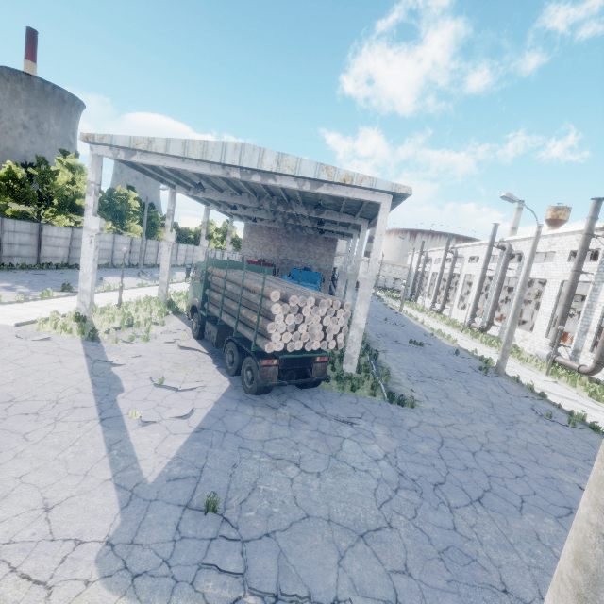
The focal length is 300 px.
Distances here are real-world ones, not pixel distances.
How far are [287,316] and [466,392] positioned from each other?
10.3 metres

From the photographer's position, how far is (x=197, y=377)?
10359 mm

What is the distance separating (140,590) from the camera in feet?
13.0

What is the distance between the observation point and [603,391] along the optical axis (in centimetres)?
1806

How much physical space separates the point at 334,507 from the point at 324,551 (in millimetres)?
995

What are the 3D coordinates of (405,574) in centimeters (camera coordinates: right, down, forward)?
(165, 436, 484)

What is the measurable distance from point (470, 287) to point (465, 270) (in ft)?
86.1

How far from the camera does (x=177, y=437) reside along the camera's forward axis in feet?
23.5

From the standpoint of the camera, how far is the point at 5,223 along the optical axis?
22.7 m

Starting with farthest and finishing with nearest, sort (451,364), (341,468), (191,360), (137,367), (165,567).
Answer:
(451,364) → (191,360) → (137,367) → (341,468) → (165,567)

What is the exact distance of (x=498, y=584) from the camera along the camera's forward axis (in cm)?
495

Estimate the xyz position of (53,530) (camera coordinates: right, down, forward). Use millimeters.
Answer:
(-3722, 3425, 4520)

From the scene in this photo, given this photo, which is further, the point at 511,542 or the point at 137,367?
the point at 137,367

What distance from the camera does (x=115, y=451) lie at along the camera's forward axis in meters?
6.34

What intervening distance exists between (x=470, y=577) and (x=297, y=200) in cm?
1880

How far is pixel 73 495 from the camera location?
5148mm

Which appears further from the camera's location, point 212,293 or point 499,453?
point 212,293

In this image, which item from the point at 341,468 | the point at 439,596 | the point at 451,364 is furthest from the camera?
the point at 451,364

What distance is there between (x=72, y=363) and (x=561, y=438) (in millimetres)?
17123

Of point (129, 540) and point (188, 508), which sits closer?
point (129, 540)

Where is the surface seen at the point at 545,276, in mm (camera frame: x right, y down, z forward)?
(22379, -2294, 27703)

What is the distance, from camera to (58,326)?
41.6ft

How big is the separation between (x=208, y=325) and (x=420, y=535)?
32.2ft
